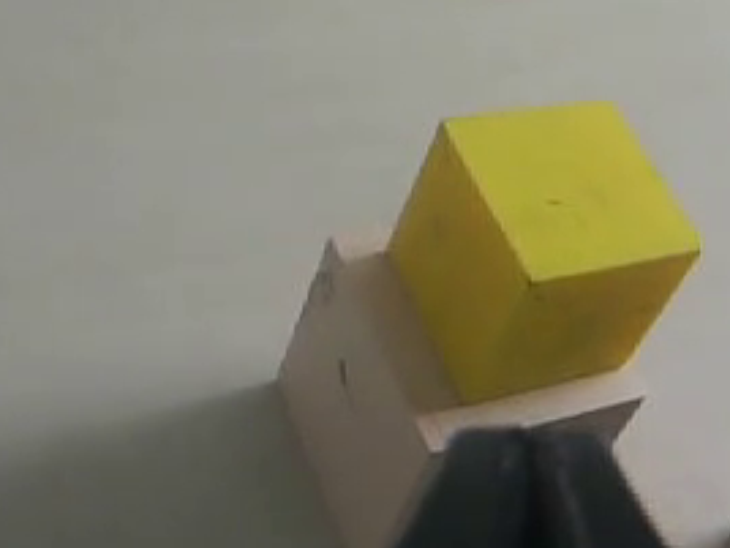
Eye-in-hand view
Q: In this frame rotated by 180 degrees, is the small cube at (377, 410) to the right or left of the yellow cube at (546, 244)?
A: Right.
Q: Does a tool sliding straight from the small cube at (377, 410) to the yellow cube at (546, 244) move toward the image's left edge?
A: No.
